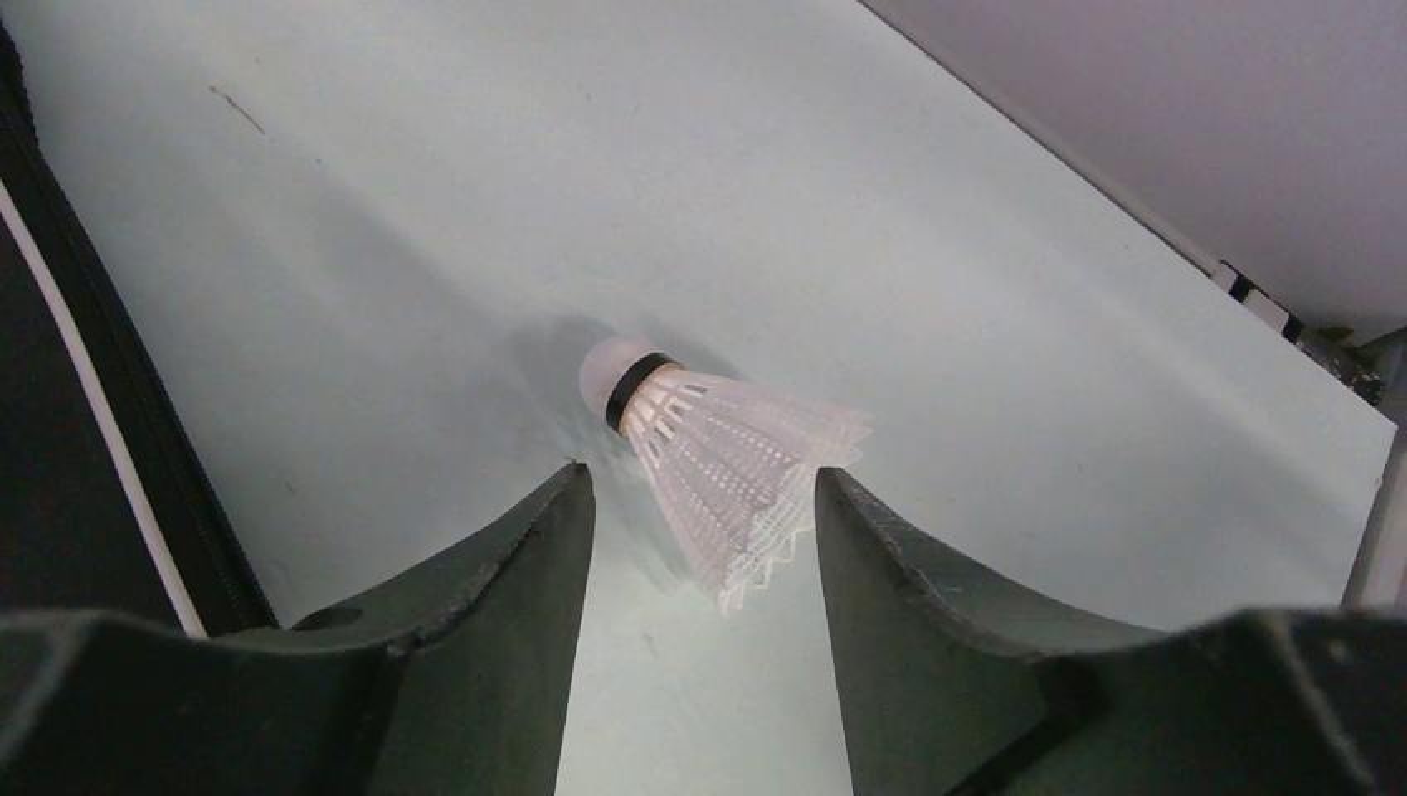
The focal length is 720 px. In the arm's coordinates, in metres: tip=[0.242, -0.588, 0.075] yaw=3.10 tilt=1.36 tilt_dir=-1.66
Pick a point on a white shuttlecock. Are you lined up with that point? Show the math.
White shuttlecock: pixel (735, 440)
Spot straight below the gripper: (648, 556)
Offset right in the picture ≈ 0.016 m
Offset up in the picture ≈ 0.023 m
Picture right, in the arm's axes = (cos(yaw), sin(yaw)) = (cos(3.10), sin(3.10)) = (-0.999, 0.042)
Picture up, in the arm's axes = (-sin(yaw), cos(yaw)) = (-0.042, -0.999)
Move = offset right × picture right + offset up × picture up = 0.016 × (-0.999, 0.042) + 0.023 × (-0.042, -0.999) = (-0.017, -0.022) m
New position = tip + move = (0.242, -0.588) + (-0.017, -0.022) = (0.225, -0.610) m
Distance to move = √((-0.017)² + (-0.022)²) = 0.028 m
Lined up (within 0.02 m)? 0.028 ≥ 0.02, so no
